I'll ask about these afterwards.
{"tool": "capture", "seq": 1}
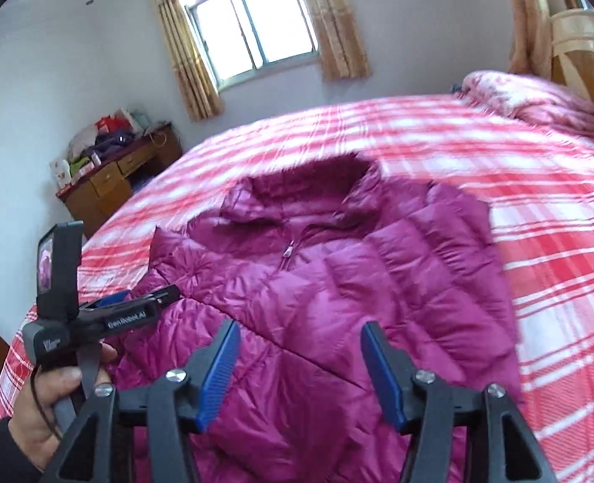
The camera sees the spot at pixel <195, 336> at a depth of 18.2 centimetres.
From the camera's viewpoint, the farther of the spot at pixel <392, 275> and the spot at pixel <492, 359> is the spot at pixel <392, 275>.
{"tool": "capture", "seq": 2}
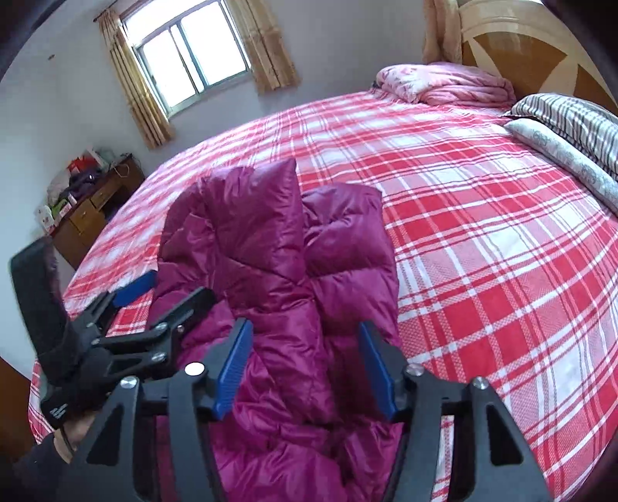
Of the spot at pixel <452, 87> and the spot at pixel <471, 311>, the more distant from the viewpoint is the spot at pixel <452, 87>.
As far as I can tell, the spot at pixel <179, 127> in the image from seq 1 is 220.8 centimetres from the camera.
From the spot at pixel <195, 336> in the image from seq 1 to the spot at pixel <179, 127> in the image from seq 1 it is 260.0 centimetres.
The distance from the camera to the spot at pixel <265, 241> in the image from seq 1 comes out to 31.0 centimetres.
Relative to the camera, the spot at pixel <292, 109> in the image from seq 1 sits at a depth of 198.4 centimetres.
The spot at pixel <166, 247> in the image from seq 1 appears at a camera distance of 30.8 centimetres.
